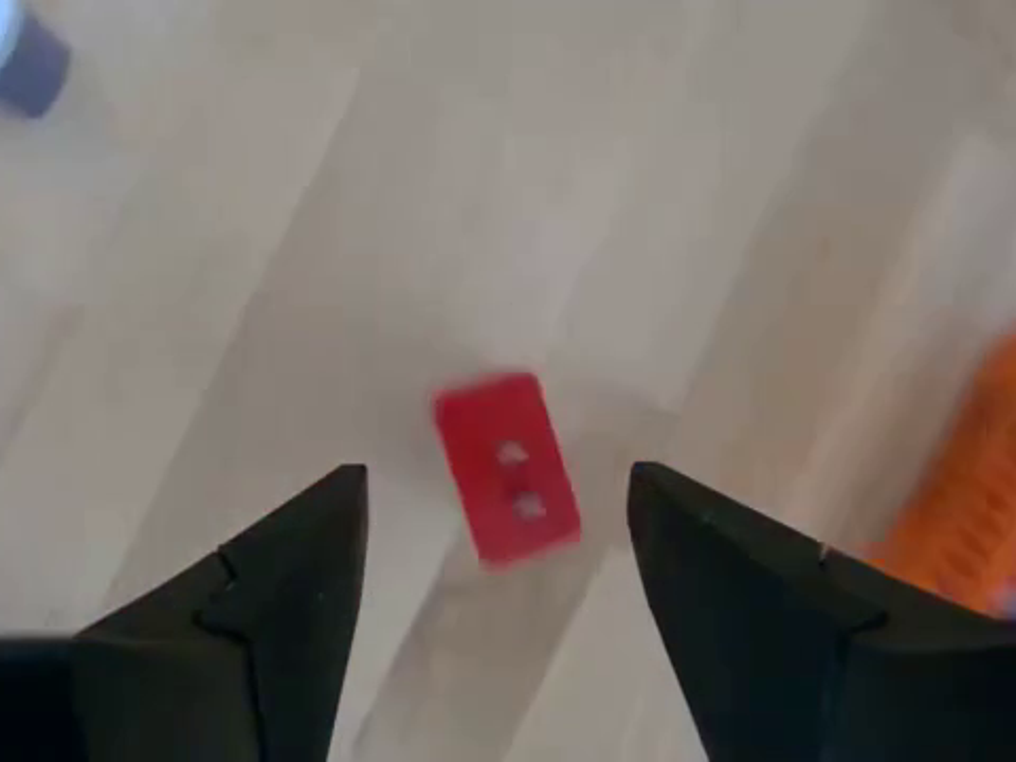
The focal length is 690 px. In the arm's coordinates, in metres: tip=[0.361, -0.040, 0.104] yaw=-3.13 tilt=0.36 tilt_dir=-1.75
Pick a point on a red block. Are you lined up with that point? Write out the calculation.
Red block: at (494, 424)
Where the gripper would land: (468, 450)
Gap right in the picture ~ 0.006 m
Gap up in the picture ~ 0.006 m
Picture right, in the arm's axes = (cos(yaw), sin(yaw)) = (cos(-3.13), sin(-3.13)) = (-1.000, -0.012)
Picture up, in the arm's axes = (-sin(yaw), cos(yaw)) = (0.012, -1.000)
Move = gap right * picture right + gap up * picture up = 0.006 * (-1.000, -0.012) + 0.006 * (0.012, -1.000) = (-0.006, -0.006) m
Target = tip + move = (0.361, -0.040) + (-0.006, -0.006) = (0.355, -0.046) m
Length of the move = sqrt((-0.006)**2 + (-0.006)**2) = 0.008 m
Lined up (within 0.02 m)? 0.008 < 0.02, so yes
